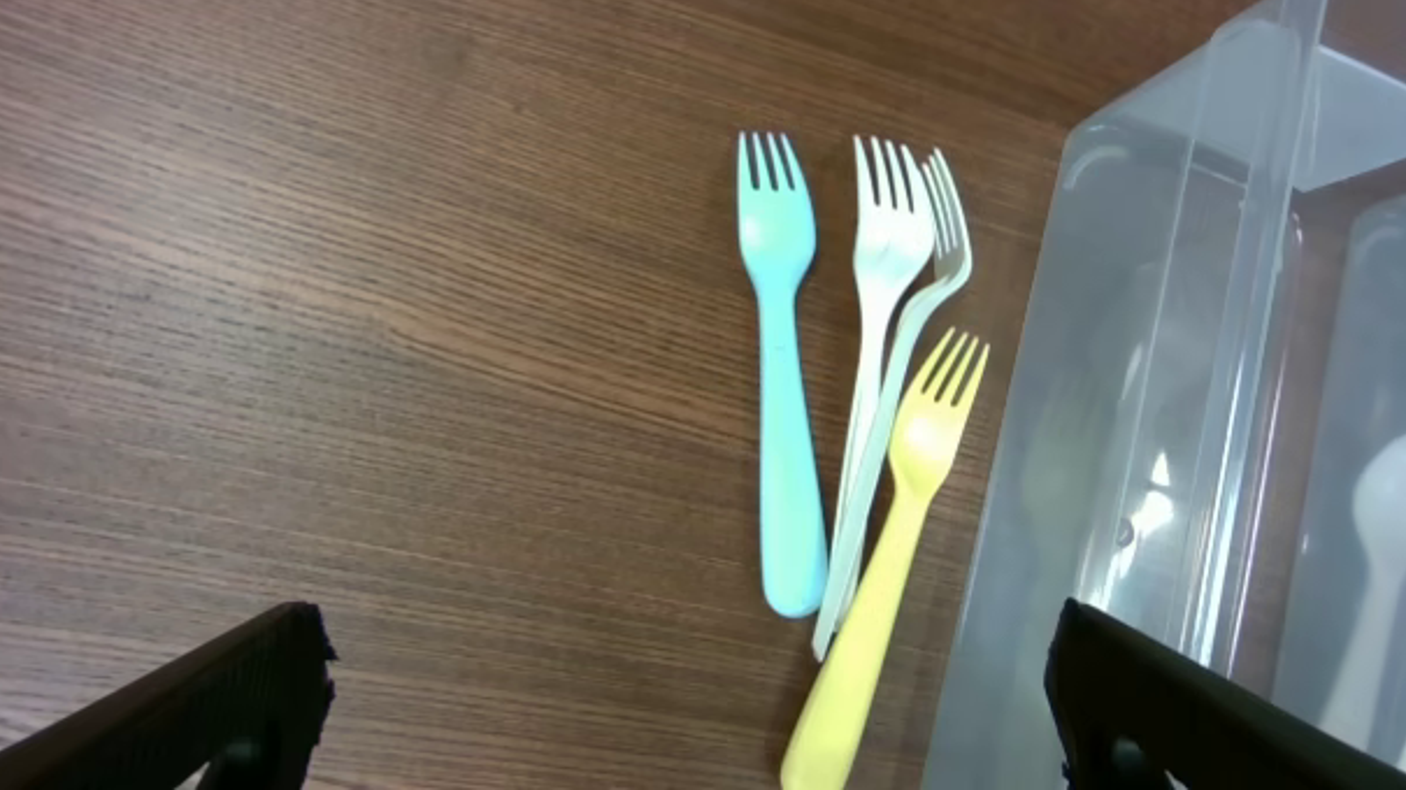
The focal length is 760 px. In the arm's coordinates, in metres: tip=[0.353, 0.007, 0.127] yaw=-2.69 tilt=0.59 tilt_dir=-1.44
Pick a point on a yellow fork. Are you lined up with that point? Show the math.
Yellow fork: at (940, 391)
Going straight down, the gripper lands at: (593, 527)
Offset right in the image ≈ 0.116 m
Offset up in the image ≈ 0.045 m
Image right, in the arm's axes = (cos(yaw), sin(yaw)) = (cos(-2.69), sin(-2.69)) = (-0.900, -0.436)
Image up, in the arm's axes = (-sin(yaw), cos(yaw)) = (0.436, -0.900)
Move = offset right × image right + offset up × image up = 0.116 × (-0.900, -0.436) + 0.045 × (0.436, -0.900) = (-0.085, -0.091) m
Target = tip + move = (0.353, 0.007) + (-0.085, -0.091) = (0.268, -0.084) m
Distance to move = √((-0.085)² + (-0.091)²) = 0.125 m
Lined up (within 0.02 m)? 0.125 ≥ 0.02, so no
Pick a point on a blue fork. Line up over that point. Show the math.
Blue fork: at (775, 210)
Going straight down, the gripper lands at: (593, 527)
Offset right in the image ≈ 0.054 m
Offset up in the image ≈ 0.100 m
Image right, in the arm's axes = (cos(yaw), sin(yaw)) = (cos(-2.69), sin(-2.69)) = (-0.900, -0.436)
Image up, in the arm's axes = (-sin(yaw), cos(yaw)) = (0.436, -0.900)
Move = offset right × image right + offset up × image up = 0.054 × (-0.900, -0.436) + 0.100 × (0.436, -0.900) = (-0.005, -0.114) m
Target = tip + move = (0.353, 0.007) + (-0.005, -0.114) = (0.348, -0.107) m
Distance to move = √((-0.005)² + (-0.114)²) = 0.114 m
Lined up before moving (within 0.02 m)? 0.114 ≥ 0.02, so no
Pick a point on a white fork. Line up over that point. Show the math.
White fork: at (951, 254)
Going straight down, the gripper lands at: (593, 527)
Offset right in the image ≈ 0.116 m
Offset up in the image ≈ 0.090 m
Image right, in the arm's axes = (cos(yaw), sin(yaw)) = (cos(-2.69), sin(-2.69)) = (-0.900, -0.436)
Image up, in the arm's axes = (-sin(yaw), cos(yaw)) = (0.436, -0.900)
Move = offset right × image right + offset up × image up = 0.116 × (-0.900, -0.436) + 0.090 × (0.436, -0.900) = (-0.065, -0.132) m
Target = tip + move = (0.353, 0.007) + (-0.065, -0.132) = (0.288, -0.125) m
Distance to move = √((-0.065)² + (-0.132)²) = 0.147 m
Lined up before moving (within 0.02 m)? 0.147 ≥ 0.02, so no
